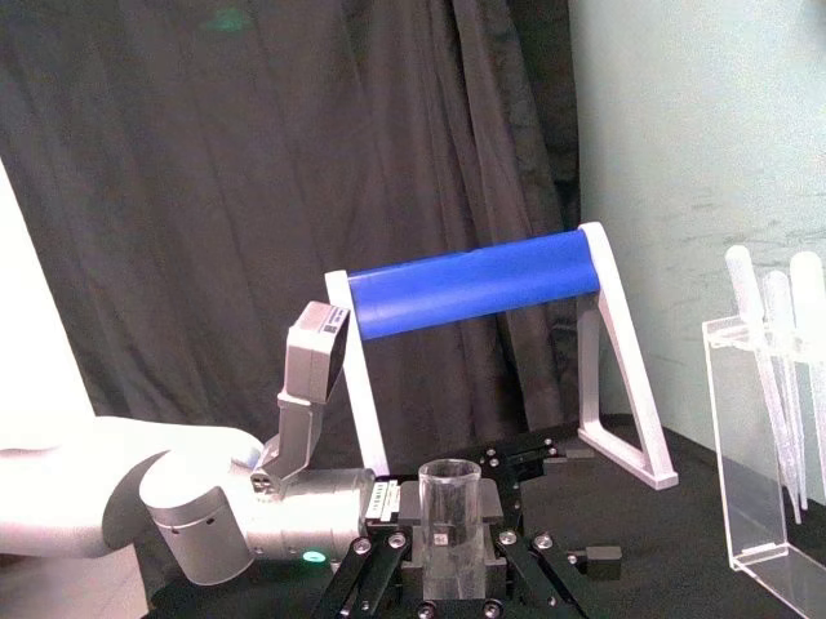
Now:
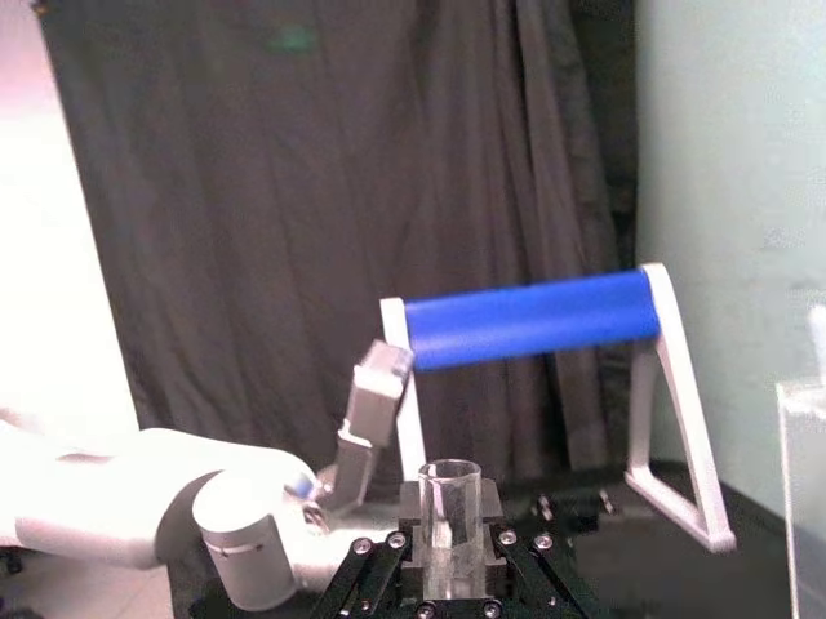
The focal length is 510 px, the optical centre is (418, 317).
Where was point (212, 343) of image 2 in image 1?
[164, 337]
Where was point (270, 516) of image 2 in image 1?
[218, 488]
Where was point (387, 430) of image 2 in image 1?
[325, 387]
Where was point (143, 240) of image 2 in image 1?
[81, 235]
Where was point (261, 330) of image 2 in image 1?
[214, 321]
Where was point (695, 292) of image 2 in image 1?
[638, 254]
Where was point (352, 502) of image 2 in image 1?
[300, 465]
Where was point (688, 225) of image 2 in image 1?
[628, 189]
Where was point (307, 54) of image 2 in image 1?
[241, 33]
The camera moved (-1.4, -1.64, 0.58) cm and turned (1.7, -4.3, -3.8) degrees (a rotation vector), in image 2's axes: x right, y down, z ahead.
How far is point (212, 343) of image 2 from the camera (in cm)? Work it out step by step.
Match in image 1: (164, 337)
Lens distortion: small
Without the rotation = (164, 337) rotated by (-1.7, 4.3, 3.8) degrees = (209, 336)
Parallax in y = 336 - 343 = -7 px, too small to triangulate
Depth by eye: about 129.6 cm
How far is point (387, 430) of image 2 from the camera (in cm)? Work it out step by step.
Match in image 1: (325, 387)
Lens distortion: small
Without the rotation = (325, 387) rotated by (-1.7, 4.3, 3.8) degrees = (359, 397)
Parallax in y = 397 - 430 = -33 px
Pixels from centre = 397 - 317 = 80 px
Depth = (focal length * move down - pixels from centre * move ahead) / parallax = (510 * (-1.64) - 80 * 0.58) / (-33) = (-836.4 - 46.4) / (-33) = -882.8 / (-33) = 26.8 cm
